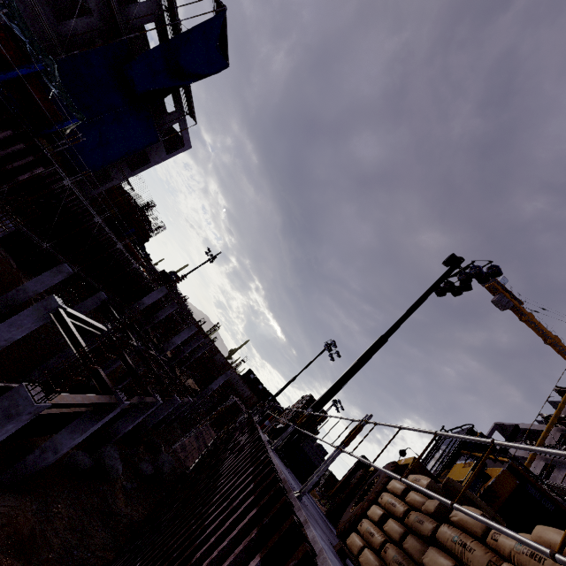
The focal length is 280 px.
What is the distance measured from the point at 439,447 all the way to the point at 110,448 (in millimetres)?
14413

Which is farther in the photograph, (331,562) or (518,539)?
(331,562)

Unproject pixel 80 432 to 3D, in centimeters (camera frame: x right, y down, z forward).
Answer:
(-730, 539, 1017)

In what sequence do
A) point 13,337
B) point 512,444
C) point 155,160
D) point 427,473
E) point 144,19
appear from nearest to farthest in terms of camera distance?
1. point 512,444
2. point 427,473
3. point 13,337
4. point 144,19
5. point 155,160

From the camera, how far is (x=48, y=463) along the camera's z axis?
995 cm

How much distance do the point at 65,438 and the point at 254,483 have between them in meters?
9.86

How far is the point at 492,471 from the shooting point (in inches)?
196

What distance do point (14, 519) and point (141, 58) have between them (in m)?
24.9

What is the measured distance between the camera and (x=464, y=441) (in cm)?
704

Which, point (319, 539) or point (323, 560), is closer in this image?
point (323, 560)

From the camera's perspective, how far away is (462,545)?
7.14 feet

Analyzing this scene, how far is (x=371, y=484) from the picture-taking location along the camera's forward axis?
20.7 feet

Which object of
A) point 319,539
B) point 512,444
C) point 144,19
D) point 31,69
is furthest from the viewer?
point 144,19

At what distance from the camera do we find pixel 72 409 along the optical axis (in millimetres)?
8406

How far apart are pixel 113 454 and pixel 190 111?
27631mm

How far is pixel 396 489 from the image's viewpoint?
3.54 metres

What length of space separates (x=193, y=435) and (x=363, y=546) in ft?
70.3

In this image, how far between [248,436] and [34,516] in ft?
22.8

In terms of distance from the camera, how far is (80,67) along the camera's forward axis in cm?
1789

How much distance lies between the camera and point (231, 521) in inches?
134

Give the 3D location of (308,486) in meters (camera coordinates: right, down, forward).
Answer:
(0.31, 2.54, 3.52)

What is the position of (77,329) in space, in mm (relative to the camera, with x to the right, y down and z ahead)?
(-15371, 3471, 21156)

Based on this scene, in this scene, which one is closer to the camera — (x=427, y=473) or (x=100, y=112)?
(x=427, y=473)
